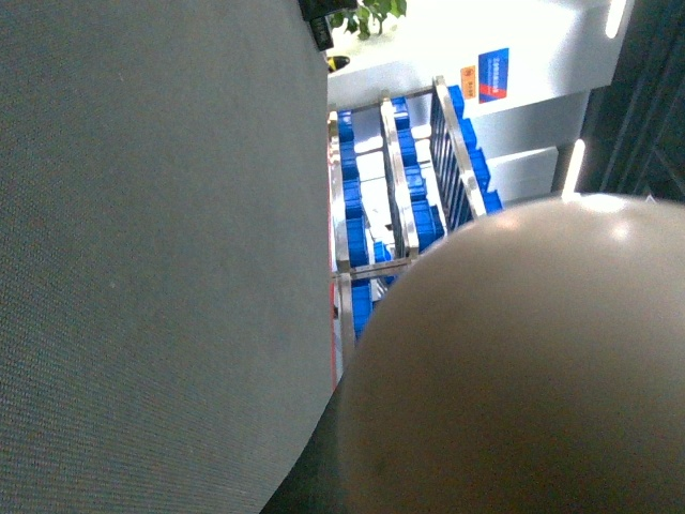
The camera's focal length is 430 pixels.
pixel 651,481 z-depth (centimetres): 5.8
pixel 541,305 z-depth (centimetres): 6.9
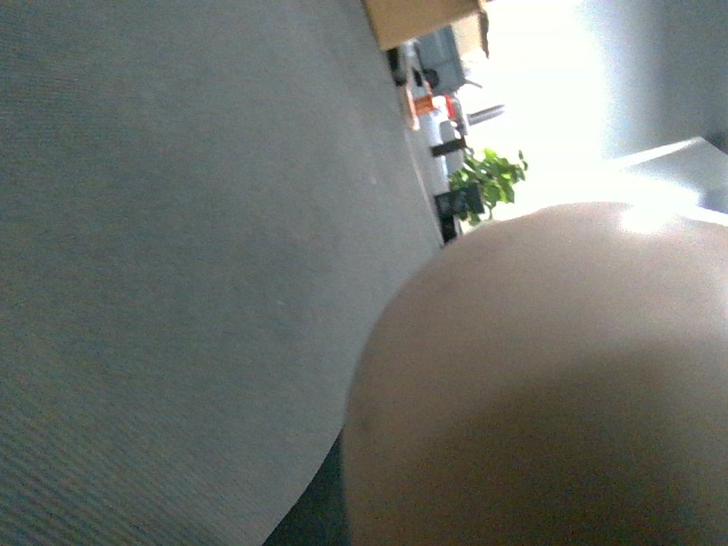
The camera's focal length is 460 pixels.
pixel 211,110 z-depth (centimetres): 28.5
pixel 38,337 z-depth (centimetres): 14.7
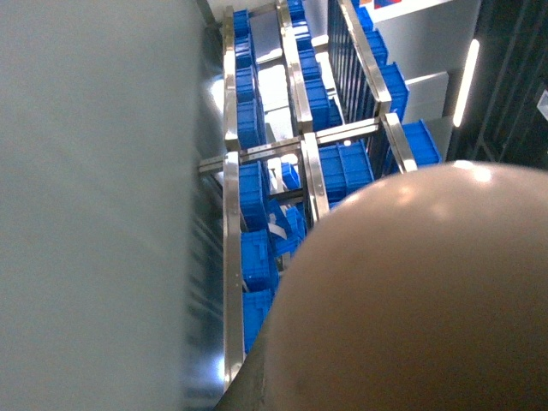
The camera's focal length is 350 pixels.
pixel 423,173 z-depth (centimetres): 7.4
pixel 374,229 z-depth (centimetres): 6.8
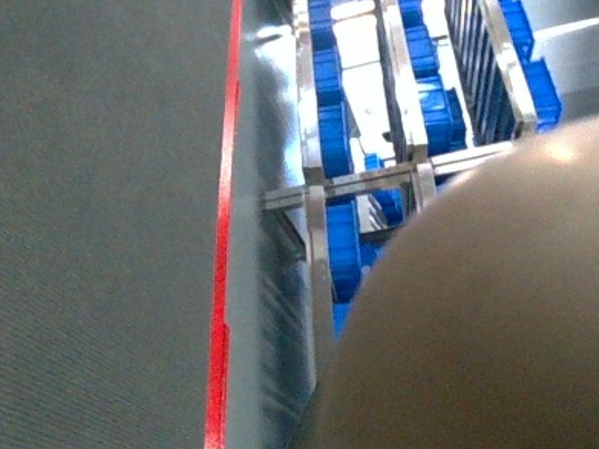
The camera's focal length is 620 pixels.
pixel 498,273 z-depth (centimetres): 6.9
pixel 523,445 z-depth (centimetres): 6.2
